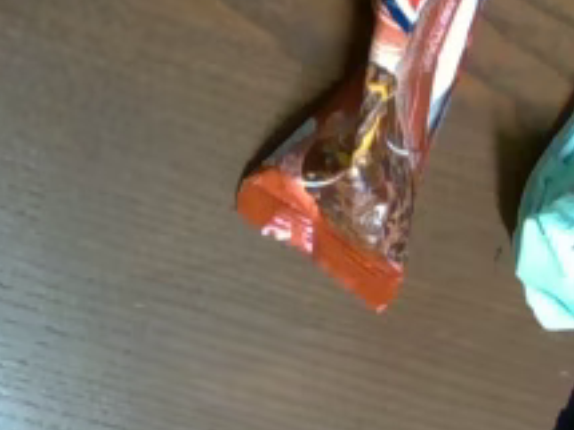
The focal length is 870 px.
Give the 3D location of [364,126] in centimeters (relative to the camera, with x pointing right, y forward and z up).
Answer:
(1.9, 23.0, 2.3)

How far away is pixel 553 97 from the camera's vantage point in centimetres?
28.7

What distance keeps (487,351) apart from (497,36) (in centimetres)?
10.5

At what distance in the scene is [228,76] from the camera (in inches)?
9.80

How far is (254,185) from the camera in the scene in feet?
0.834

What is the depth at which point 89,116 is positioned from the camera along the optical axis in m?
0.239

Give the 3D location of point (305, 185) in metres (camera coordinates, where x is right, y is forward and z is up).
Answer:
(0.004, 0.246, 0.009)

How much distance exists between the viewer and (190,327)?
0.883 ft

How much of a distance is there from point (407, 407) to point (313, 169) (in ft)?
0.335

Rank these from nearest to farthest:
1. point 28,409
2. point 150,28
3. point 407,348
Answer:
point 150,28 → point 28,409 → point 407,348

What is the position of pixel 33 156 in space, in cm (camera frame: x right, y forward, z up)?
(-7.1, 23.7, 1.6)

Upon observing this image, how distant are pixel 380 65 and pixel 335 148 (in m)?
0.026

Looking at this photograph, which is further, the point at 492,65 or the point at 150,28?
the point at 492,65

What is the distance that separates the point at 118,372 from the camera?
0.873ft

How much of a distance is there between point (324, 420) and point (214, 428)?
0.037 m

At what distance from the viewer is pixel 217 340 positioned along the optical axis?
10.78 inches

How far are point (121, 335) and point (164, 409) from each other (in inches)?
1.16

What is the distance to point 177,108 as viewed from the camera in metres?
0.247

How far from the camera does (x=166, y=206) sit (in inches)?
10.04

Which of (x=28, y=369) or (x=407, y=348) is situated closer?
(x=28, y=369)

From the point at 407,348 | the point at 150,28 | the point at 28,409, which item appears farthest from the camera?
the point at 407,348

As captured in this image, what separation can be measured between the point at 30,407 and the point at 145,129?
91 millimetres
